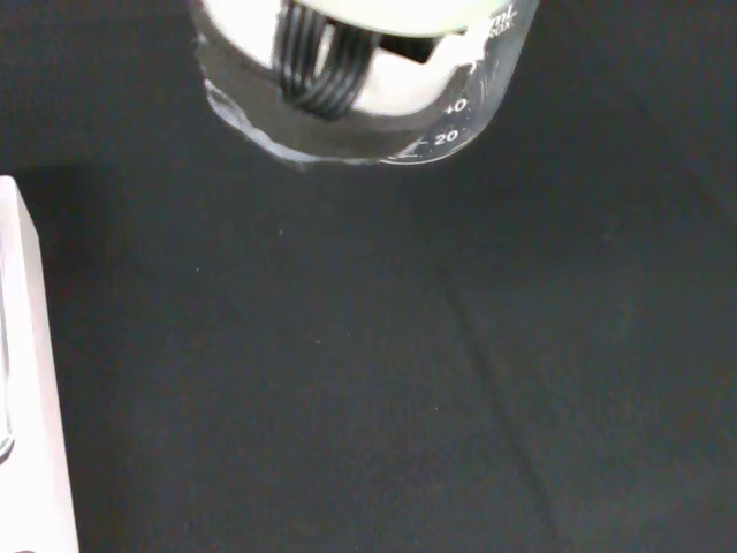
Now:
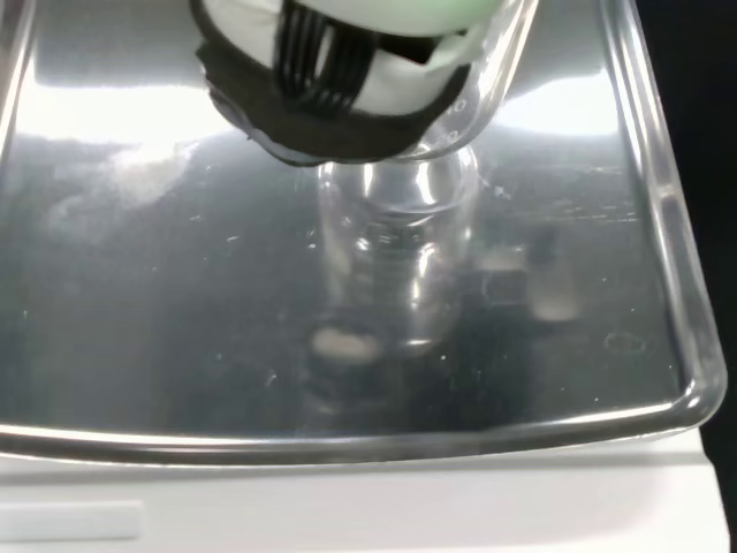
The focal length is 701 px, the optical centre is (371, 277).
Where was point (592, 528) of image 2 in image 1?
out of view
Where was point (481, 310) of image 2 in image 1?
out of view
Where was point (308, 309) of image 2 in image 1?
out of view
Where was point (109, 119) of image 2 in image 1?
out of view
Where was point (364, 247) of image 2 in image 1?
out of view
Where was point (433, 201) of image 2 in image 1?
out of view
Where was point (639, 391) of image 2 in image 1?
out of view
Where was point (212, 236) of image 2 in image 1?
out of view
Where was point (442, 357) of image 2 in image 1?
out of view
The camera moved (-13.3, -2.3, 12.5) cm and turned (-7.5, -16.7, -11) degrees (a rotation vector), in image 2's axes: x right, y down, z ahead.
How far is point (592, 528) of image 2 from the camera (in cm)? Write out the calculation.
In image 1: out of view, so can't triangulate
Depth ≈ 16.8 cm
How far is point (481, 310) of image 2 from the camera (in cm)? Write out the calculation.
In image 1: out of view, so can't triangulate
Depth ≈ 17.6 cm
